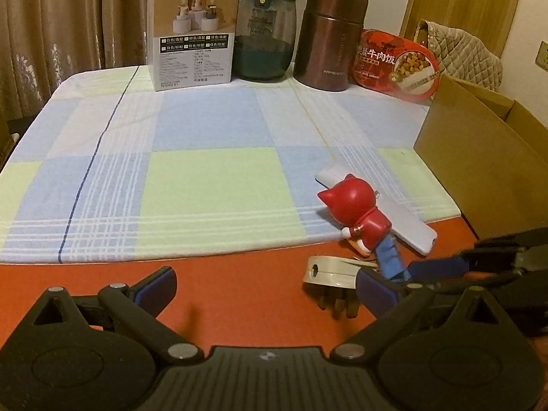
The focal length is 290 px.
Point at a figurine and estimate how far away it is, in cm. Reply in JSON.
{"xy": [350, 201], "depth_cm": 24.3}
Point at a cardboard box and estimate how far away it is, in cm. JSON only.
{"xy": [192, 11], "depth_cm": 34.3}
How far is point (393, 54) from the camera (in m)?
0.489
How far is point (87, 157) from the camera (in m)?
0.286
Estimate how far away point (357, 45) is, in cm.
46.2
